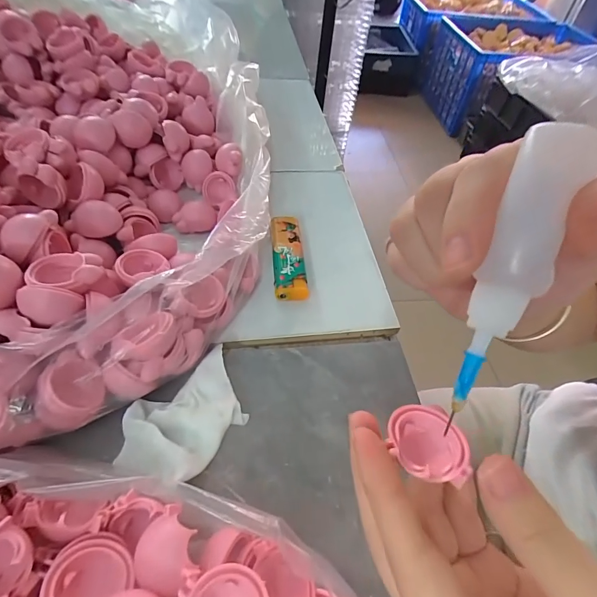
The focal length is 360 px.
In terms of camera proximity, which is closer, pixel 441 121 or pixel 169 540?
pixel 169 540

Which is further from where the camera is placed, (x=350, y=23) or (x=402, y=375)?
(x=350, y=23)

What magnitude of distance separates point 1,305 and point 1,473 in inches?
3.18

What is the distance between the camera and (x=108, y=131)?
0.27m

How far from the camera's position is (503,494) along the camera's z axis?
0.12 metres

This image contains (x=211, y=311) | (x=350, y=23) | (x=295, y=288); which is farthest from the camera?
(x=350, y=23)

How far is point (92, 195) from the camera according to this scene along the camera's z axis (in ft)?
0.83

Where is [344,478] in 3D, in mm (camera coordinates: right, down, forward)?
(24, 94, 191)

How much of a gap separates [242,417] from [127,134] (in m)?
0.23

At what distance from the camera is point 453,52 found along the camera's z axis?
2188mm

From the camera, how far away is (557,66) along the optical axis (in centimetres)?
126.2

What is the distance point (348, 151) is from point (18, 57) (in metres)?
1.71

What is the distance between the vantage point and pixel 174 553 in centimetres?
13.8

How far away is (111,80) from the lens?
329mm

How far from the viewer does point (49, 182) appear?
22.7cm

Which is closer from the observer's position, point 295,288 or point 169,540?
point 169,540

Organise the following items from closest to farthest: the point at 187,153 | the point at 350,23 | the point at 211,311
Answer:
the point at 211,311
the point at 187,153
the point at 350,23

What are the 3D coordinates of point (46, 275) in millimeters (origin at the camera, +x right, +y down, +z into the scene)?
(-136, -12, 197)

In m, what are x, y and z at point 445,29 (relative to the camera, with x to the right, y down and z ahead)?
(0.906, -1.656, 2.244)

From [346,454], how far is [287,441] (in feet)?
0.11

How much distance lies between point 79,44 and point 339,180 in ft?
0.83

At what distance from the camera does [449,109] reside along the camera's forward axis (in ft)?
7.00

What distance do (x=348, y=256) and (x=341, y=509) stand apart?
17.5 cm
